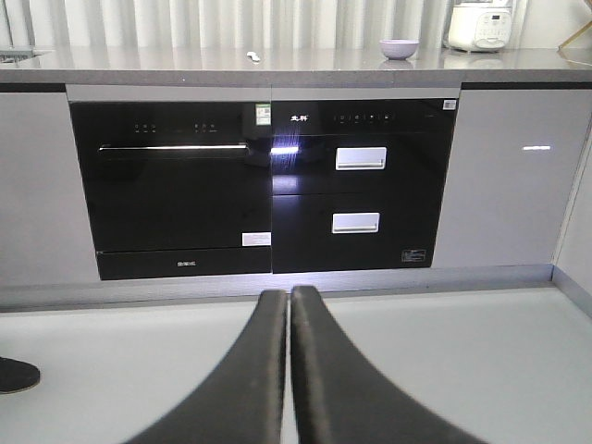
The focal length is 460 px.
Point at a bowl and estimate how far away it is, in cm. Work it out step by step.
Location: (398, 50)
Edges: (382, 49), (415, 49)
Size in the image = 415 − 382 = 33 px
Real size ≈ 10.8 cm
Distance = focal length × real size ÷ size in the image = 460 × 10.8 ÷ 33 = 150.5 cm
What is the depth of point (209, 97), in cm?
134.2
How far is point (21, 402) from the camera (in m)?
1.22
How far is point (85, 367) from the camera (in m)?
1.34
